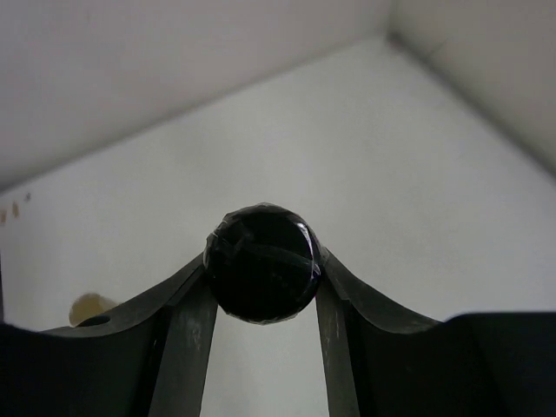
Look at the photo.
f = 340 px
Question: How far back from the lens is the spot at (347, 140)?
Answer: 51.9 centimetres

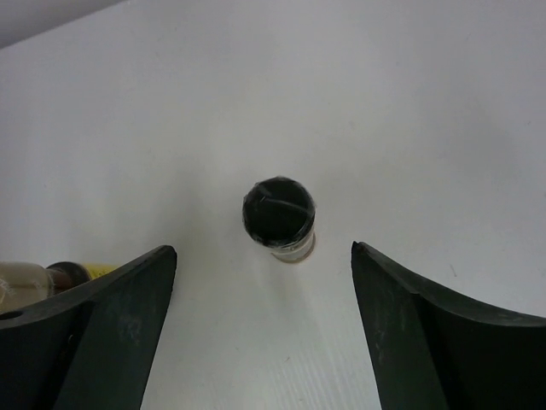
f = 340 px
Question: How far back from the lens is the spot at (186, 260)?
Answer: 29.2 centimetres

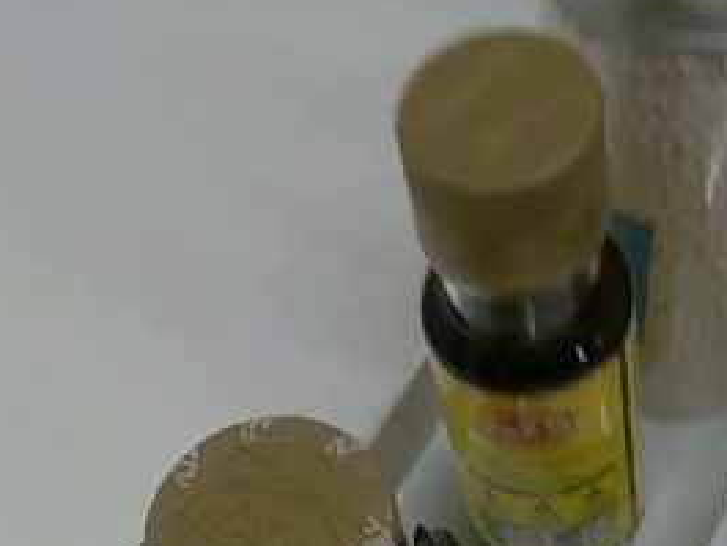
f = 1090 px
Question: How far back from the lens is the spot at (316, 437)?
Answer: 12.3 centimetres

